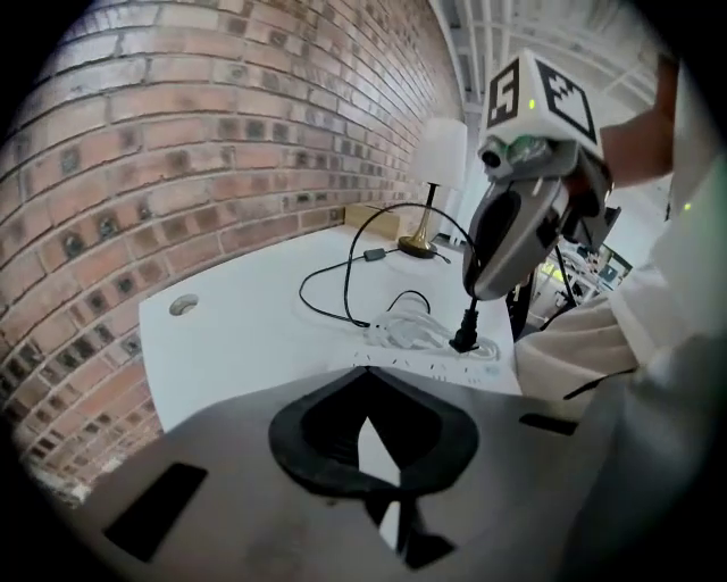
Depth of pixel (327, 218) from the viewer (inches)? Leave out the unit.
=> 23.2
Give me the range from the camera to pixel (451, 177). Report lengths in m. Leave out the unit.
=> 0.364
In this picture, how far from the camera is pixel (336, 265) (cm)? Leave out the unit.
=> 38.9
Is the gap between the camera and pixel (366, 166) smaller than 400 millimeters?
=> no
